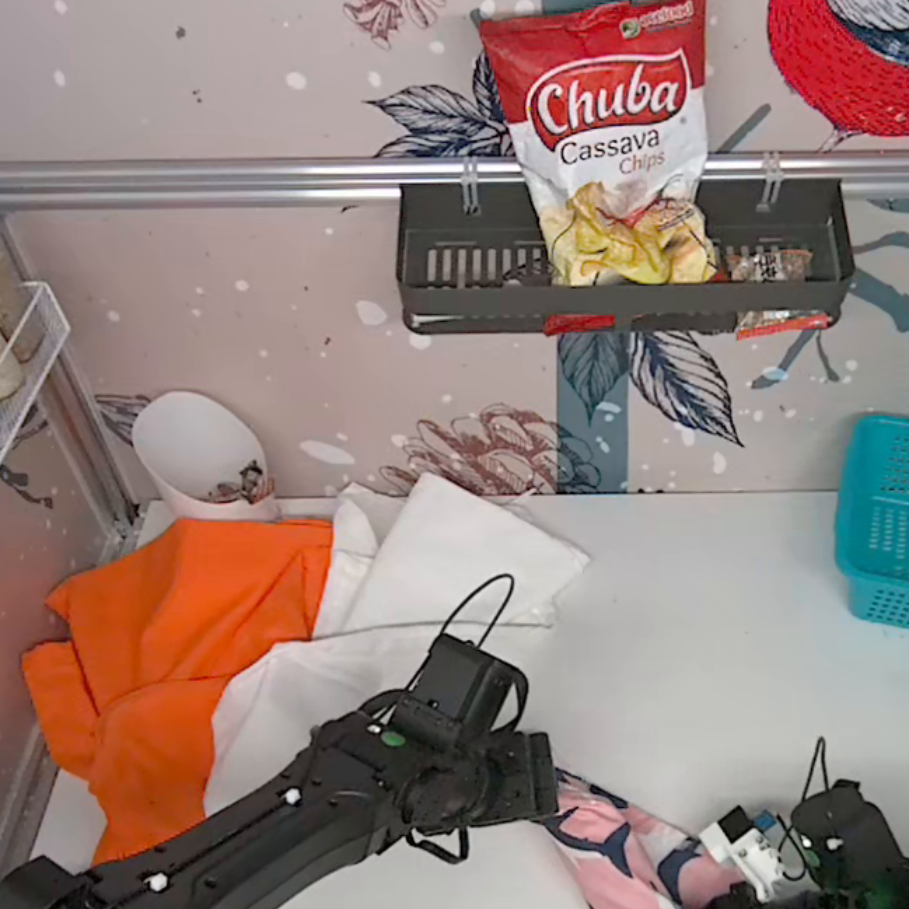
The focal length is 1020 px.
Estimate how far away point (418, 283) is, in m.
0.95
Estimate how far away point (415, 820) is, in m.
0.64
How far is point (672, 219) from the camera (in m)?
0.90
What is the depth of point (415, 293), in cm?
93.9
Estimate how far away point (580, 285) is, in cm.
88.5
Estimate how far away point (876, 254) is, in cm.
105.7
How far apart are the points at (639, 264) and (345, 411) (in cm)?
45.7
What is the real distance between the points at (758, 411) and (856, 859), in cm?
63.0
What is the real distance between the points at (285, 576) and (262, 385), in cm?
22.8
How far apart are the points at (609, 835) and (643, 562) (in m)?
0.39
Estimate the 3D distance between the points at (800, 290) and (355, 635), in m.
0.55
